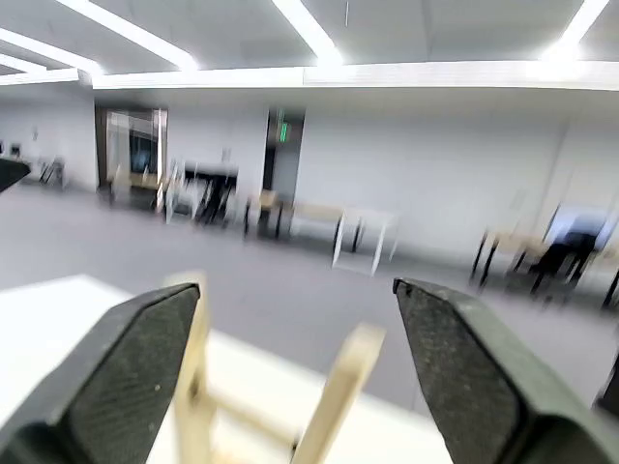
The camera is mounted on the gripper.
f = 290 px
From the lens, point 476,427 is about 6.1 centimetres away.
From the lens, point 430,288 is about 8.2 centimetres away.
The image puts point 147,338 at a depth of 7.0 centimetres.
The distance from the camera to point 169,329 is 8.0 centimetres.
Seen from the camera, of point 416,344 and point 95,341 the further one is point 416,344.
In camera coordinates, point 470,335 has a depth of 6.3 centimetres.
